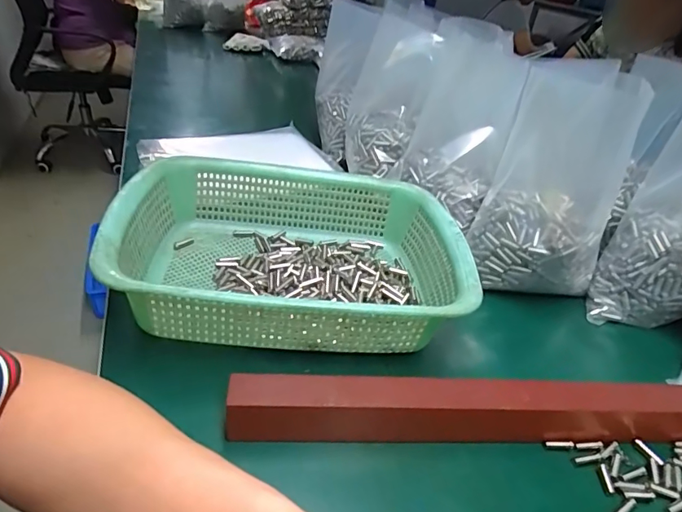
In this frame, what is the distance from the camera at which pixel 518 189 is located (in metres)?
0.500

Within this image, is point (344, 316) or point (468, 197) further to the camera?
point (468, 197)

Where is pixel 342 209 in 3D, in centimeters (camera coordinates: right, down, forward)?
(0.2, -5.1, 51.5)

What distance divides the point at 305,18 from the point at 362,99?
2.855ft

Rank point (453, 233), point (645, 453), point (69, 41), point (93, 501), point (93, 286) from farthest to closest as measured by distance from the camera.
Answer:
point (69, 41) → point (93, 286) → point (453, 233) → point (645, 453) → point (93, 501)

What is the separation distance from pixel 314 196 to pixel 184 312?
0.219m

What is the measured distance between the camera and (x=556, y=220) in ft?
1.496

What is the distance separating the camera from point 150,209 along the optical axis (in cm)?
42.0

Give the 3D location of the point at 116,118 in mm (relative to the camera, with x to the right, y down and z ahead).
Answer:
(-1077, -660, 2222)

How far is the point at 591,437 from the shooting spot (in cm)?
34.0

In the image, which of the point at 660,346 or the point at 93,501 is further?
the point at 660,346

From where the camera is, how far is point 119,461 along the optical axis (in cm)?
23.0

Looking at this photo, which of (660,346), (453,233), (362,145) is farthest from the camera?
(362,145)

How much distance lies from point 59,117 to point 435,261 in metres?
2.209

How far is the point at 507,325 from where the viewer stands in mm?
488

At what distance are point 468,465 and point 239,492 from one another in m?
0.172

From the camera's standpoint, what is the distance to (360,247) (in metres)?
0.504

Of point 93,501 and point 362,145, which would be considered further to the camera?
point 362,145

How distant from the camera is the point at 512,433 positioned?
334 millimetres

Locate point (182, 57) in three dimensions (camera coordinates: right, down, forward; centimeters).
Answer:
(-47.5, -59.7, 139.0)

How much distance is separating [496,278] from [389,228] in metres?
0.128

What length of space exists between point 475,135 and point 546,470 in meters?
0.341

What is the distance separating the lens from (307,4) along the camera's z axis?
1323 millimetres
